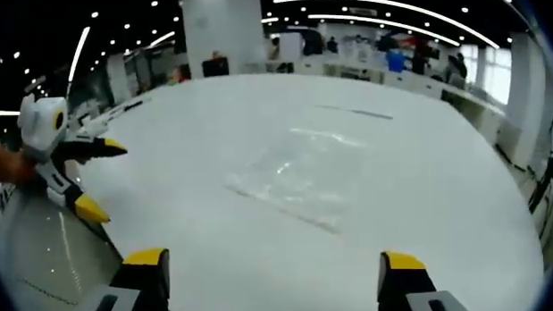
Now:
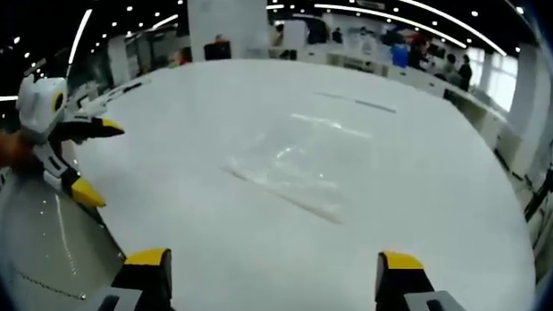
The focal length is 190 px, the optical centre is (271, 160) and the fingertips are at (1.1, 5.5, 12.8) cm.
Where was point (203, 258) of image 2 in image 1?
[204, 270]
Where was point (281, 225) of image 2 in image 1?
[283, 238]
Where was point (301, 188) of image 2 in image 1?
[302, 201]
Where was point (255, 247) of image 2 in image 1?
[257, 259]
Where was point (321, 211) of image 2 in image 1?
[321, 222]
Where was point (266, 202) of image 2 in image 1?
[268, 216]
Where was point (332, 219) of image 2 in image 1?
[332, 229]
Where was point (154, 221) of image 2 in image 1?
[157, 235]
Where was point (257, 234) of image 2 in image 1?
[259, 247]
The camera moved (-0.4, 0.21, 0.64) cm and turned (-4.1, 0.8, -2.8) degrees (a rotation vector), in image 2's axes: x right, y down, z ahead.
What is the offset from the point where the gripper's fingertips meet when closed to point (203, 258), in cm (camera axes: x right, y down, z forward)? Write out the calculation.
In image 1: (204, 270)
Lens distortion: too large to triangulate
Depth ≈ 15.9 cm
Right of the camera ≈ -6.6 cm
Down from the camera ≈ 9.6 cm
From the fingertips = (right, down, depth) - fingertips = (-6.6, 9.6, 15.9) - (1.1, 5.5, 12.8) = (-7.7, 4.1, 3.1) cm
Would closing now pinch that exact spot? no
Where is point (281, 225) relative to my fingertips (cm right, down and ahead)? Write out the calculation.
In image 1: (283, 238)
Lens distortion: small
With the camera's turn undone = (283, 238) rotated by (4.1, -0.8, 2.8) degrees = (277, 223)
Disparity in x = 277 - 281 = -4 px, too small to triangulate
Depth ≈ 19.2 cm
Right of the camera ≈ 1.1 cm
Down from the camera ≈ 6.9 cm
From the fingertips = (right, down, depth) - fingertips = (1.1, 6.9, 19.2) - (1.1, 5.5, 12.8) = (0.0, 1.4, 6.4) cm
Would closing now pinch that exact spot? no
